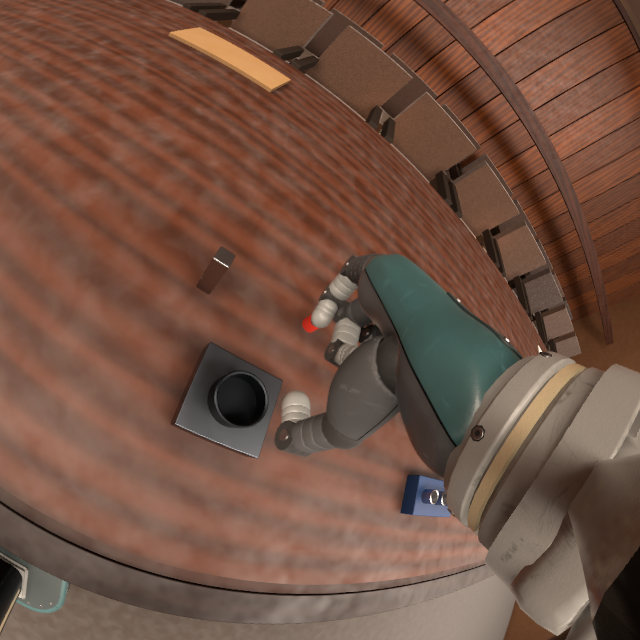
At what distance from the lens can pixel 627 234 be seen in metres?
1.942

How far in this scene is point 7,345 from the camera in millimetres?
173

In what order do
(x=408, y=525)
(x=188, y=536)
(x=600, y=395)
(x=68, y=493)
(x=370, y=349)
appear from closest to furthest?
(x=600, y=395), (x=370, y=349), (x=68, y=493), (x=188, y=536), (x=408, y=525)

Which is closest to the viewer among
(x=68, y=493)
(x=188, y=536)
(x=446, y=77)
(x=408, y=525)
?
(x=68, y=493)

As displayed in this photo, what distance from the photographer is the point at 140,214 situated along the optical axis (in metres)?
0.311

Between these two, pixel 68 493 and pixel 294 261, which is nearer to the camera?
pixel 68 493

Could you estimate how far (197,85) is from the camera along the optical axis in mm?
445

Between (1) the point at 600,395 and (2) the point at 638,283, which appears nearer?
(1) the point at 600,395

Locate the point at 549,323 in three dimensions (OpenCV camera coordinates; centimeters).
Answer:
(244.1, 3.7, 245.6)

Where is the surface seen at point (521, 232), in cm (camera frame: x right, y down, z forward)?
(153.9, -66.8, 180.6)

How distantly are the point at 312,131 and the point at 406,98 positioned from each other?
181.1 cm

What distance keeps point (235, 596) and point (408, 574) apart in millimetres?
324

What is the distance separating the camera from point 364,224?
0.601m

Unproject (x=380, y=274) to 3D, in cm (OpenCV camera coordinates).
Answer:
(2.6, -1.9, 12.2)

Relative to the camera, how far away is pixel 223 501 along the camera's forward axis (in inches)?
10.45

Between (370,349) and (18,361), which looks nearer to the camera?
(370,349)

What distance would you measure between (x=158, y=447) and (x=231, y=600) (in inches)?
7.89

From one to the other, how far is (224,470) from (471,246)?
1.157 metres

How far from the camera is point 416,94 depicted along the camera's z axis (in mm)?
1696

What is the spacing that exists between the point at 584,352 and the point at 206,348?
496.1 centimetres

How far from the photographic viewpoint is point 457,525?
1.575ft

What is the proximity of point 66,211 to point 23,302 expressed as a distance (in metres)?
0.125

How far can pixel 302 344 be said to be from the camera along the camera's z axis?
15.82 inches
